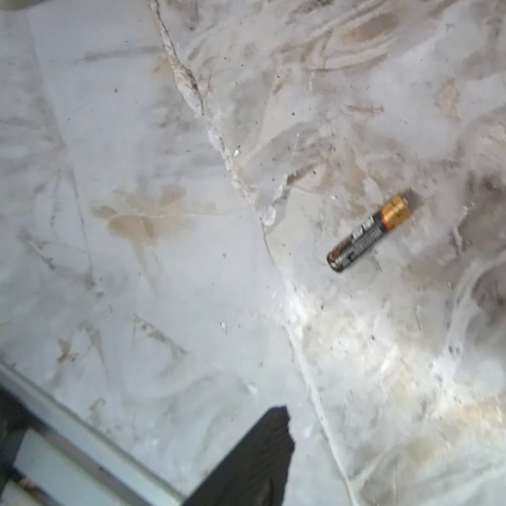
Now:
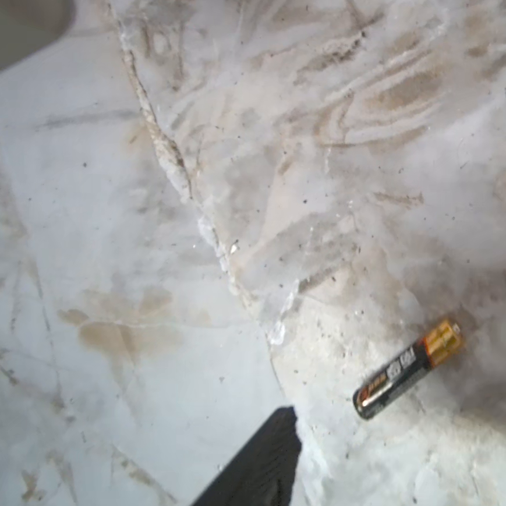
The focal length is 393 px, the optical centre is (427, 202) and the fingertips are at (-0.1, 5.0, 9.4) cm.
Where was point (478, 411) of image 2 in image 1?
[421, 267]
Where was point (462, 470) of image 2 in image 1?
[408, 311]
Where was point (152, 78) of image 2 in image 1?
[173, 21]
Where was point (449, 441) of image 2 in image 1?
[399, 290]
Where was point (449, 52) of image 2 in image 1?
out of view
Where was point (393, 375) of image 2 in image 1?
[357, 235]
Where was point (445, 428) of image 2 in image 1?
[397, 281]
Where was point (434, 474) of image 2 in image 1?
[387, 317]
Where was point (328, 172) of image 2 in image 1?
[311, 91]
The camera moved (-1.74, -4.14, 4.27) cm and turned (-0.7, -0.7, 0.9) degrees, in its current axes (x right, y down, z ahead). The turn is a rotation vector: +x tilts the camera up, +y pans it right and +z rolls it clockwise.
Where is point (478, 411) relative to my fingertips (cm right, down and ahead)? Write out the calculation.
Match in image 1: (421, 267)
Lens distortion: small
With the camera's turn undone = (421, 267) rotated by (0.7, 0.7, -0.9) degrees = (427, 262)
Shift in y = 262 - 411 = -149 px
Pixels from centre = 262 - 202 = 60 px
Depth = (focal length * move down - pixels from centre * move ahead) / shift = (393 * (-4.14) - 60 * 4.27) / (-149) = (-1627.02 - 256.2) / (-149) = -1883.22 / (-149) = 12.6 cm
Right of the camera ~ 1.7 cm
Down from the camera ~ 6.3 cm
Offset = (right, down, depth) - fingertips = (1.7, 6.3, 12.6) - (-0.1, 5.0, 9.4) = (1.8, 1.3, 3.2) cm
Would closing now pinch that exact spot? no
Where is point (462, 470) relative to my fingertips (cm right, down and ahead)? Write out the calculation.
Match in image 1: (408, 311)
Lens distortion: small
With the camera's turn undone = (408, 311) rotated by (0.7, 0.7, -0.9) degrees = (415, 306)
Shift in y = 306 - 470 = -164 px
Pixels from centre = 306 - 202 = 104 px
Depth = (focal length * move down - pixels from centre * move ahead) / shift = (393 * (-4.14) - 104 * 4.27) / (-164) = (-1627.02 - 444.08) / (-164) = -2071.1 / (-164) = 12.6 cm
Right of the camera ~ 1.1 cm
Down from the camera ~ 8.0 cm
Offset = (right, down, depth) - fingertips = (1.1, 8.0, 12.6) - (-0.1, 5.0, 9.4) = (1.2, 3.0, 3.2) cm
Would closing now pinch that exact spot? no
